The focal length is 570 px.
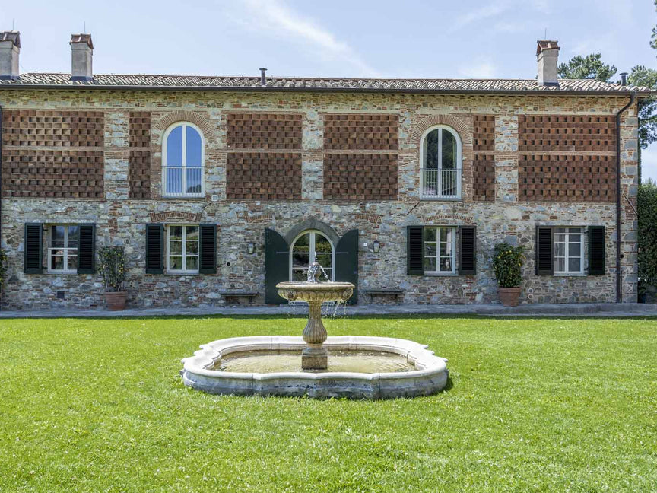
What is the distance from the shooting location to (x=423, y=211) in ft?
52.8

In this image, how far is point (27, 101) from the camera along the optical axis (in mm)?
15626

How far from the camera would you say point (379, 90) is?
52.0ft

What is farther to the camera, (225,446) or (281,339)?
(281,339)

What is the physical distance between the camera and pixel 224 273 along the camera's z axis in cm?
1581

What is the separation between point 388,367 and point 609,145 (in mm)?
12485

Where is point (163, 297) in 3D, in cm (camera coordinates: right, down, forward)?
(-456, 142, 1572)

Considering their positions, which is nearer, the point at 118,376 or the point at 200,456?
the point at 200,456

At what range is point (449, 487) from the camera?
12.1 ft

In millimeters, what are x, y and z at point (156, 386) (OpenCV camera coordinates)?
(-1870, 1523, 6155)

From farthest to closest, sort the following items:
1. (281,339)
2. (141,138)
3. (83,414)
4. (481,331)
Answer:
(141,138)
(481,331)
(281,339)
(83,414)

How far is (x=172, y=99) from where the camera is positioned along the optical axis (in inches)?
625

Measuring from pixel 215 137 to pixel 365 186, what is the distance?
4.41 metres

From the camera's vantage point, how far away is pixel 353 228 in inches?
628

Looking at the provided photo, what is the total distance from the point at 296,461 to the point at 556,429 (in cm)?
226

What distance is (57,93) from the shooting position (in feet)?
51.3

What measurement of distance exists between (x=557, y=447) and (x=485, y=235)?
12.2 metres

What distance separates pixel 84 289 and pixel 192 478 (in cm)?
1319

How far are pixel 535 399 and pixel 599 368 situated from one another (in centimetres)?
218

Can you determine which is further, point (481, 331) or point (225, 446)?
point (481, 331)

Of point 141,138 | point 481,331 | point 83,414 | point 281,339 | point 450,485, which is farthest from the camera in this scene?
point 141,138

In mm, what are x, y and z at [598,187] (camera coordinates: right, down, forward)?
(7640, -1672, 16413)

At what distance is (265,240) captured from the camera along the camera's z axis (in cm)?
1580
